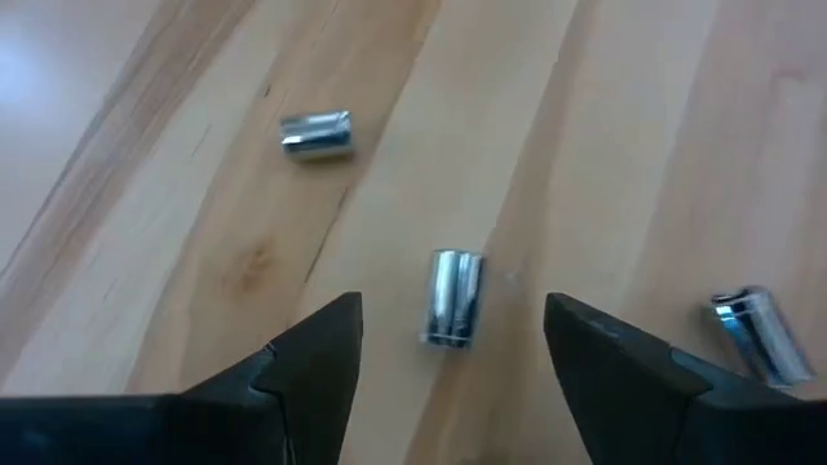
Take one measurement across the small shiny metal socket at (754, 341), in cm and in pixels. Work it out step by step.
Actual size ≈ 1.6 cm
Edges: (736, 352), (786, 324)
Apparent size = √((786 − 736)² + (352 − 324)²) = 57 px
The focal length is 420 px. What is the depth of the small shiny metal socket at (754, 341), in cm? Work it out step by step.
Depth = focal length × actual size / apparent size = 420 × 1.6 / 57 = 11.8 cm
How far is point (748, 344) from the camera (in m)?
0.12
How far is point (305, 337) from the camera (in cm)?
7.8
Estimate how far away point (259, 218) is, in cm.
12.7
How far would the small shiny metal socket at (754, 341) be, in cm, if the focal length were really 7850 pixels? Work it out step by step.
Depth = focal length × actual size / apparent size = 7850 × 1.6 / 57 = 220.4 cm
